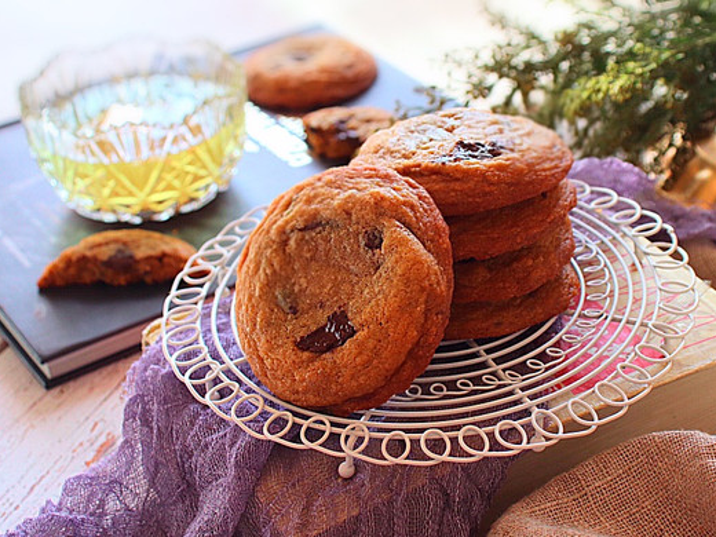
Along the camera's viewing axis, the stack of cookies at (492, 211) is 50 cm out.
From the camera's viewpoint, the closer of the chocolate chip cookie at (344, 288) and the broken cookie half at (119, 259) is the chocolate chip cookie.
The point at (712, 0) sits 68 cm from the camera.
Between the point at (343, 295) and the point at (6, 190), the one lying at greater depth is the point at (6, 190).
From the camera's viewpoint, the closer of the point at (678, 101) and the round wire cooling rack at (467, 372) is the round wire cooling rack at (467, 372).
